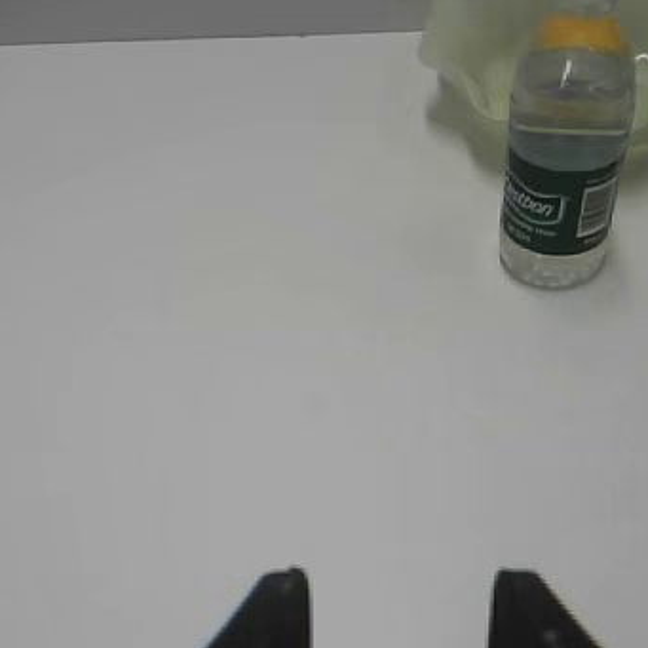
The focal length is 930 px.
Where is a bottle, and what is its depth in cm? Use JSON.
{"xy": [572, 97], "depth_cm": 42.3}
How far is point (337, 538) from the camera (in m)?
0.399
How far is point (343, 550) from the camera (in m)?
0.396
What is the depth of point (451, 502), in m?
0.411
